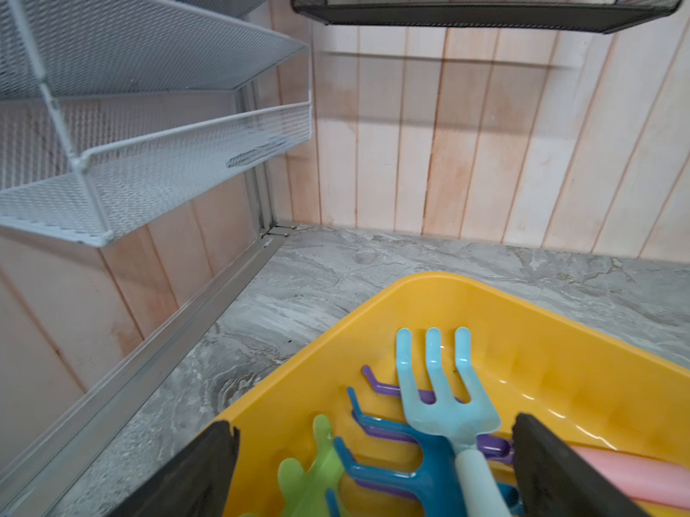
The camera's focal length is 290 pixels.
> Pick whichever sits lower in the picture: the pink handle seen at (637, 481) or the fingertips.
The pink handle seen at (637, 481) is lower in the picture.
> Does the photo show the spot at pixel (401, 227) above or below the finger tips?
In the photo, the spot at pixel (401, 227) is above the finger tips.
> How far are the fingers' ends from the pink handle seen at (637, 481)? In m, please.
roughly 0.181 metres
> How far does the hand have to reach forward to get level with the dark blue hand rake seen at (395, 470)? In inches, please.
Roughly 1.8 inches.
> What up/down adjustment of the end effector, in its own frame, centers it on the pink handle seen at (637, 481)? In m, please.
You'd move 0.091 metres down.
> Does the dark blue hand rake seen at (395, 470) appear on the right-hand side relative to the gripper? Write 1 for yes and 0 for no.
1
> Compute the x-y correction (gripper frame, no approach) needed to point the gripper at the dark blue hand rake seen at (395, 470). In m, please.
It's 0.015 metres right and 0.102 metres down.
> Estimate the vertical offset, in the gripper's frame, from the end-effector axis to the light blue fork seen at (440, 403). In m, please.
The gripper should go 0.092 metres down.
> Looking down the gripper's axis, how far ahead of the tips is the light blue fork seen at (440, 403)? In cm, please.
Approx. 8.3 centimetres.
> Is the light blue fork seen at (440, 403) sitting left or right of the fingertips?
The answer is right.
